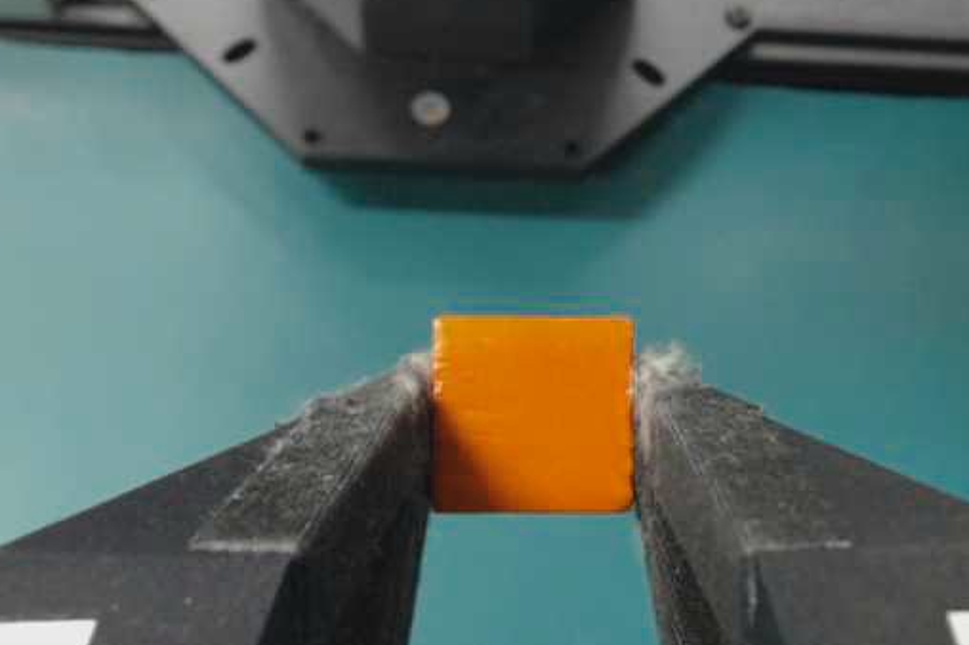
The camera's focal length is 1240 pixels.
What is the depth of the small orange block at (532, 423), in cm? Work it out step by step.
Actual size ~ 2.4 cm
Edge pixels: (532, 510), (534, 317)
Size in the image = sqrt((534 - 532)**2 + (510 - 317)**2) = 193 px
Depth = focal length * actual size / size in the image = 1240 * 2.4 / 193 = 15.4 cm
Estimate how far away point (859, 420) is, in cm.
33.9
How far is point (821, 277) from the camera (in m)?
0.360
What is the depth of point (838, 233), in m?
0.367
